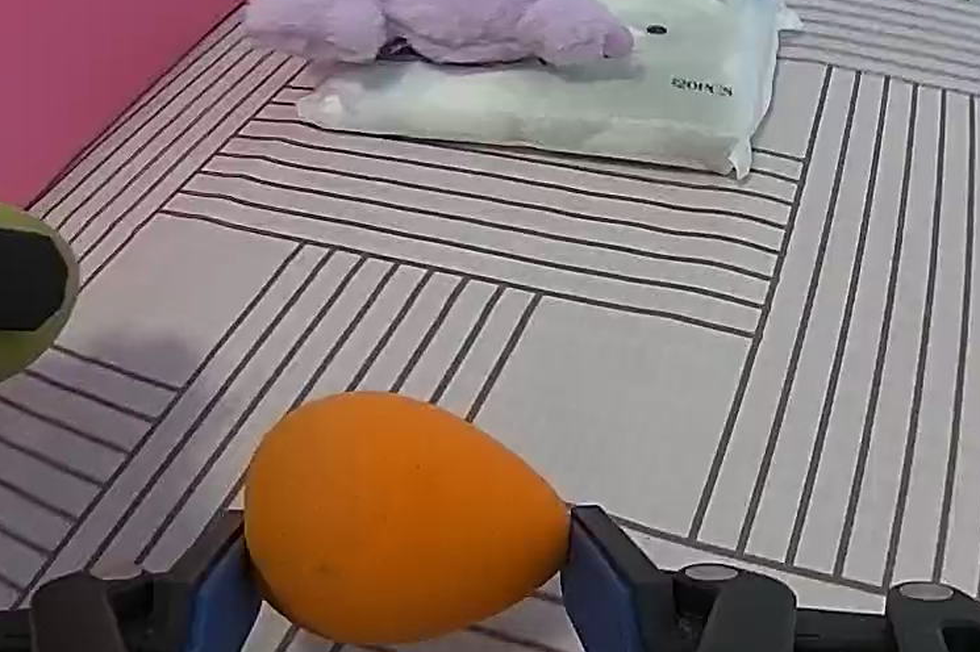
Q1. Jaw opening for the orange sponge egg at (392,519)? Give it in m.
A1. The width of the orange sponge egg at (392,519) is 0.046 m.

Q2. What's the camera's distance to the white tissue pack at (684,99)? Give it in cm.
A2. The camera sees the white tissue pack at (684,99) at a depth of 26.5 cm.

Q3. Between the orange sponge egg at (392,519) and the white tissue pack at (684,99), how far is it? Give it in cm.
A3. The estimated distance from the orange sponge egg at (392,519) to the white tissue pack at (684,99) is 18.1 cm.

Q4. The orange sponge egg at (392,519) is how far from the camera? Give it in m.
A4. The orange sponge egg at (392,519) lies at roughly 0.129 m from the camera.

